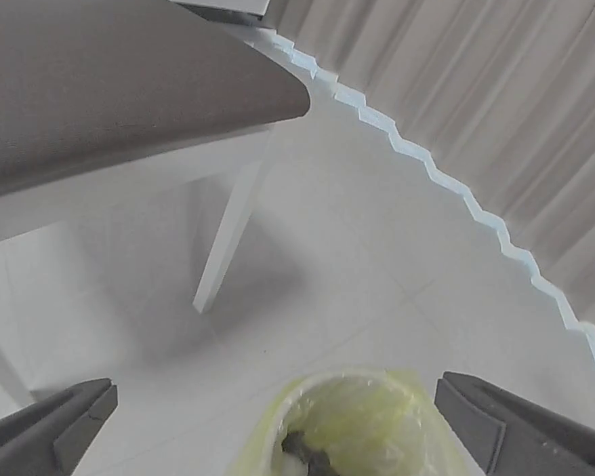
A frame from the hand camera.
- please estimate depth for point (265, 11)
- 190.8 cm
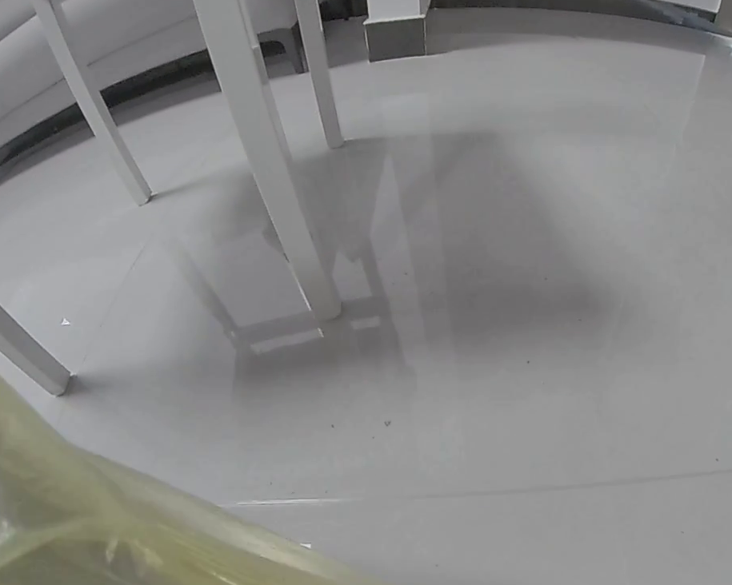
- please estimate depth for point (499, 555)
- 21.6 cm
